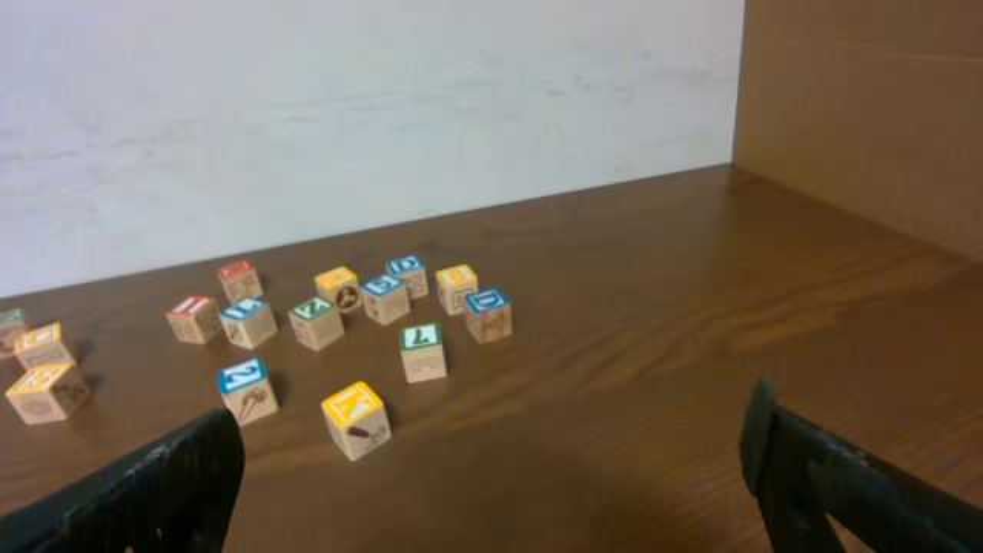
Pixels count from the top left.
tool tip to the picture block @ (49, 392) along axis (centimetres) ... 20.9
the picture block @ (49, 392) lateral offset from jaws (centimetres; use signs: + is right) ... -31.1
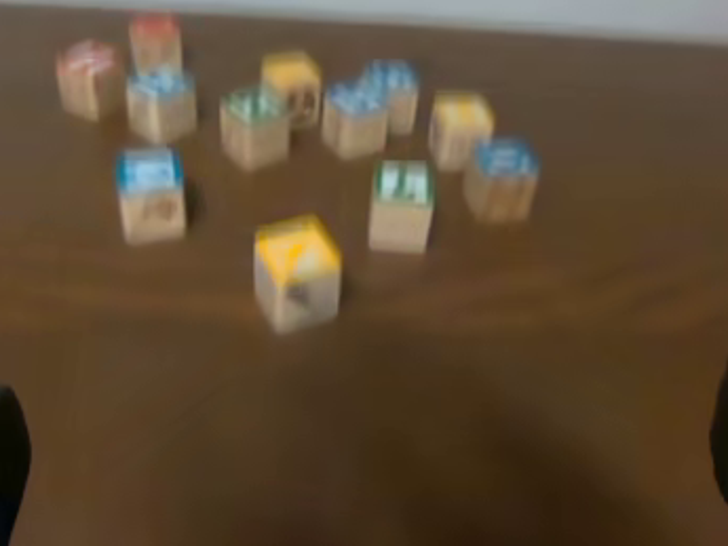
tool tip to the blue-edged block @ (150, 167) along axis (centimetres) ... 24.1
the blue-edged block @ (150, 167) lateral offset from jaws (centimetres; positive means right) ... -10.6
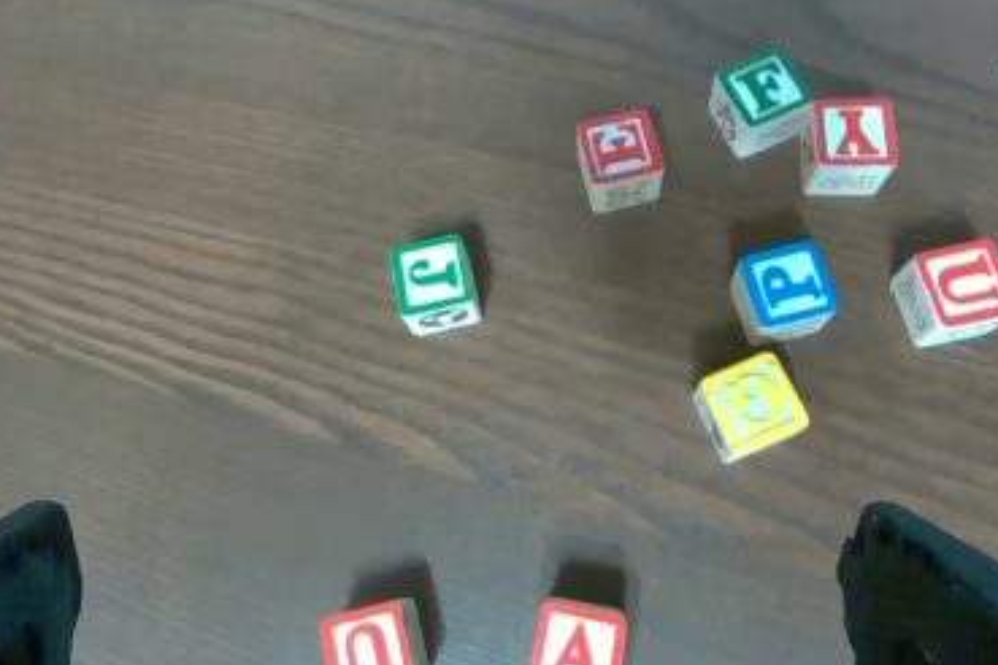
tool tip to the picture block @ (618, 136) along axis (centimetres) ... 27.7
the picture block @ (618, 136) lateral offset from jaws (centimetres; use signs: + is right) ... +6.8
